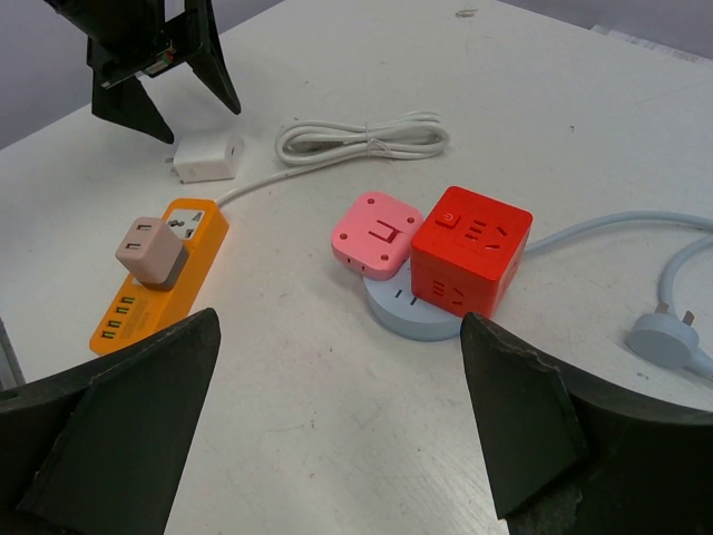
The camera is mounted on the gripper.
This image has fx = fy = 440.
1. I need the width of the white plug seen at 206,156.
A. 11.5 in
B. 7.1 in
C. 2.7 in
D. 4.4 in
C. 2.7 in
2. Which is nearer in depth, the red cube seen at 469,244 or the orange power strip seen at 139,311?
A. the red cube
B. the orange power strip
A. the red cube
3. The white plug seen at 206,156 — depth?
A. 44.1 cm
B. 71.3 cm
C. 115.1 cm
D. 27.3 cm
A. 44.1 cm
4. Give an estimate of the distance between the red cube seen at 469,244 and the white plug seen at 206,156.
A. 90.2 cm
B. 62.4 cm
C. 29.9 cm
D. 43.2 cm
C. 29.9 cm
